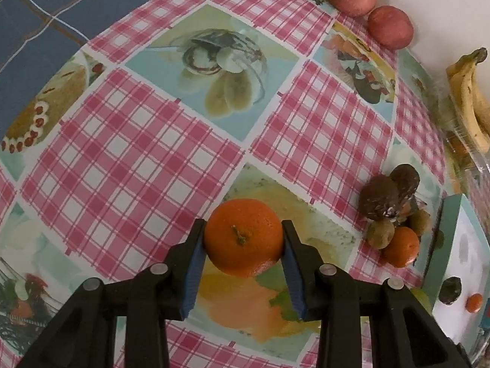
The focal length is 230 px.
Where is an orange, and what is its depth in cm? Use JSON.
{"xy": [243, 242], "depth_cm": 9.2}
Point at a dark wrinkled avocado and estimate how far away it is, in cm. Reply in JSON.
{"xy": [379, 197], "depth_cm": 15.2}
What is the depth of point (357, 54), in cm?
23.2
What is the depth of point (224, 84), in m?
0.172
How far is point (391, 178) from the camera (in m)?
0.180
